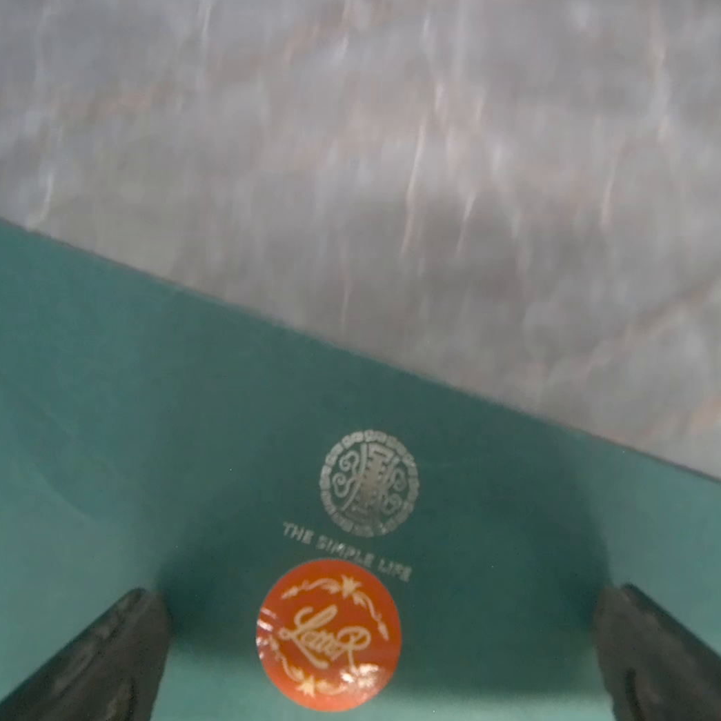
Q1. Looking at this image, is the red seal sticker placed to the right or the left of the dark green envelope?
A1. right

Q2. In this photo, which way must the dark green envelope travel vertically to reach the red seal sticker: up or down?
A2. down

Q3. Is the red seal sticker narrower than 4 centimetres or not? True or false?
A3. true

